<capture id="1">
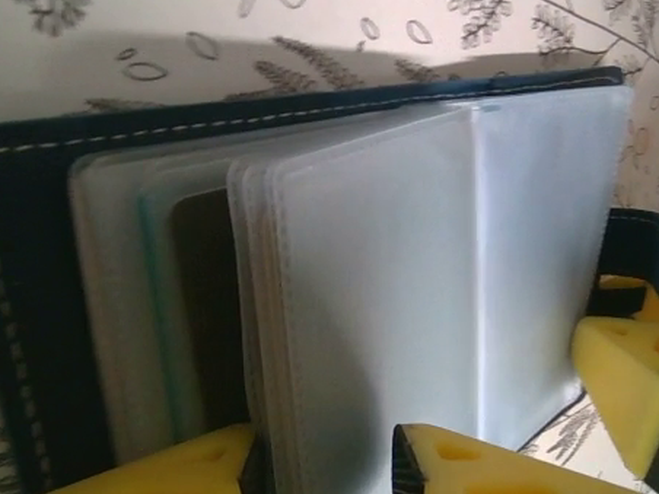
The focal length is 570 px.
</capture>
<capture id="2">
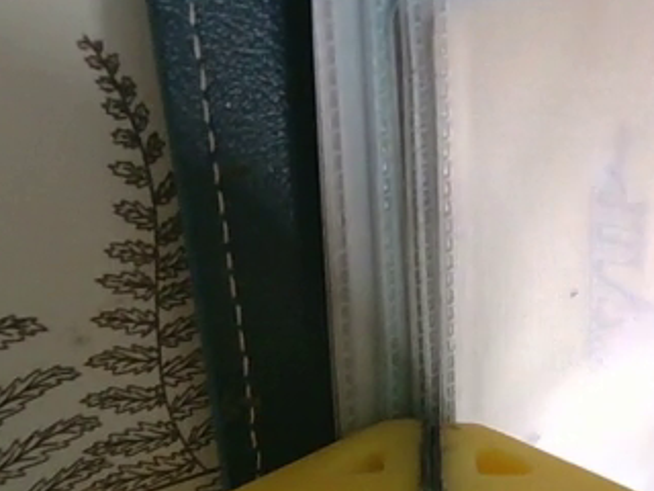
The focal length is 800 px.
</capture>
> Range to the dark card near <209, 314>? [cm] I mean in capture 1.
8.8 centimeters from the camera.
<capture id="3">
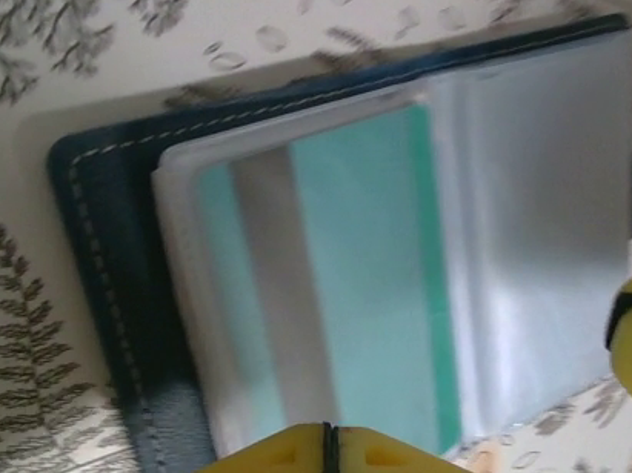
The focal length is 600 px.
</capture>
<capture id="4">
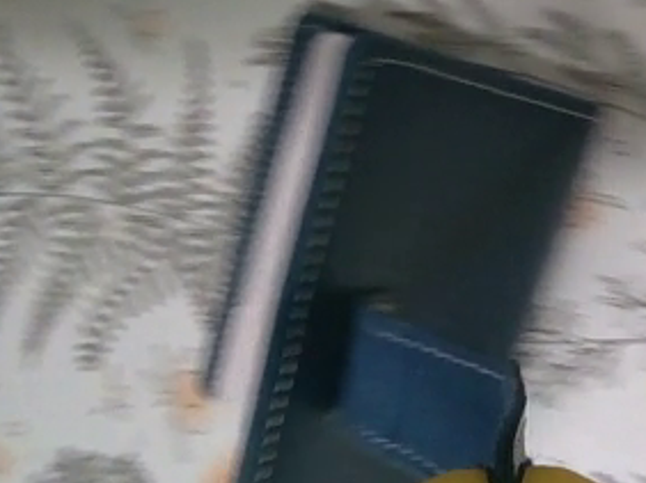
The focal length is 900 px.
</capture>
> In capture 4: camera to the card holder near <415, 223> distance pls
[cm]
About 20.8 centimeters.
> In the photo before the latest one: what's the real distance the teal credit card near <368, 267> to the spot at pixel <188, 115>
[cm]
Roughly 4.7 centimeters in a straight line.
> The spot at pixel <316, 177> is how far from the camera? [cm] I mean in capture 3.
Roughly 11.1 centimeters from the viewpoint.
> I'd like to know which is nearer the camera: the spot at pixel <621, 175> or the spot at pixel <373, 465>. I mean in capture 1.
The nearer one is the spot at pixel <373, 465>.
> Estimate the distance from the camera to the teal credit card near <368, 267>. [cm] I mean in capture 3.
12.2 centimeters, roughly.
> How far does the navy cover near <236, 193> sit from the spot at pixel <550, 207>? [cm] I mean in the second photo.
They're about 3.4 centimeters apart.
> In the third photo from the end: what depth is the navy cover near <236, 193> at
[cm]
I'd say 7.9 centimeters.
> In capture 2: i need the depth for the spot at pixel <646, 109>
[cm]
Close to 8.8 centimeters.
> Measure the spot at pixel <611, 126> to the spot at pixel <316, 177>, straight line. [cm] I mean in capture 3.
Close to 9.6 centimeters.
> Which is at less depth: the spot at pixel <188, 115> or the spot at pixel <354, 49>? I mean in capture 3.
Going with the spot at pixel <188, 115>.
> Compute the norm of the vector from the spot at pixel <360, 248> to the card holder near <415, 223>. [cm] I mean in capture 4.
Best guess: 1.6 centimeters.
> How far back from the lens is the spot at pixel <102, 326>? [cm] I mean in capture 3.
I'd say 10.1 centimeters.
